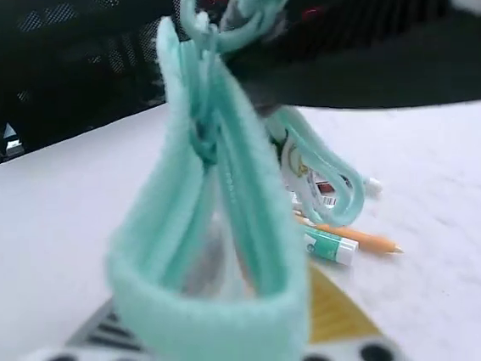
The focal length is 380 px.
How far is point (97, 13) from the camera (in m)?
0.542
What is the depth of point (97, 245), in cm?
33.5
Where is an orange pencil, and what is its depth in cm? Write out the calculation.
Pixel: (369, 242)
Edge pixels: (314, 227), (402, 251)
Apparent size = sqrt((402 - 314)^2 + (251 - 227)^2) = 91 px
True size ≈ 6.8 cm
Depth = focal length * true size / apparent size = 380 * 6.8 / 91 = 28.4 cm
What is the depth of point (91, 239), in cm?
34.0
